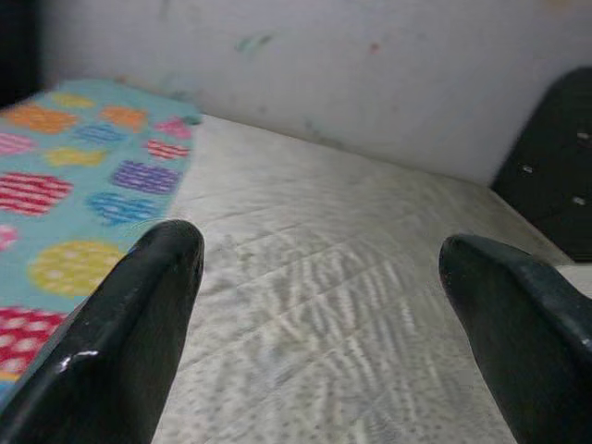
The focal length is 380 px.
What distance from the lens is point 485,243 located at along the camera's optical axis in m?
0.090

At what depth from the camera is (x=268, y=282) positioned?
2.280ft

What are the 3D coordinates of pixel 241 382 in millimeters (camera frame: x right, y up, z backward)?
(-77, -216, -507)

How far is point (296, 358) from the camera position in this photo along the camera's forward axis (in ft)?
1.852

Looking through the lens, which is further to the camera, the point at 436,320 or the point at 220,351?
the point at 436,320

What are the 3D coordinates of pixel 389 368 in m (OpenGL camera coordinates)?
(0.144, -0.233, -0.598)

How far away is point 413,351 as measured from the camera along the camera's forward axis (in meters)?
0.644

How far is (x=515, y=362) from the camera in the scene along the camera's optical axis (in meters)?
0.071

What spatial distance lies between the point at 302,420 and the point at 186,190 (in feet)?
1.959

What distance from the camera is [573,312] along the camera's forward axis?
0.062 m

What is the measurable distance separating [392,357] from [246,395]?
0.257 m

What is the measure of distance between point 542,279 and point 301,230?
818 millimetres

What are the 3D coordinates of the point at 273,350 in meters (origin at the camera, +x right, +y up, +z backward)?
(-0.039, -0.192, -0.566)

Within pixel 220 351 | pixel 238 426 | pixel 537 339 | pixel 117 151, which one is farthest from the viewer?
pixel 117 151

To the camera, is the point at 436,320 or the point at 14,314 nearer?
the point at 14,314

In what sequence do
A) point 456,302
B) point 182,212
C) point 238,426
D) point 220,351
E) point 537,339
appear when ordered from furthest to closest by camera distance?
point 182,212, point 220,351, point 238,426, point 456,302, point 537,339

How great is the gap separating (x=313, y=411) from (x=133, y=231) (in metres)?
0.457

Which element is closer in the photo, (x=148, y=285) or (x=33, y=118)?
(x=148, y=285)

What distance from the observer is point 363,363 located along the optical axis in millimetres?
591

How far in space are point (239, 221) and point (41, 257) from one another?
0.375 meters

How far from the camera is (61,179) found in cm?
78.0

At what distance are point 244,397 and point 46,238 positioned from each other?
431mm

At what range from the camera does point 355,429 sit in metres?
0.492
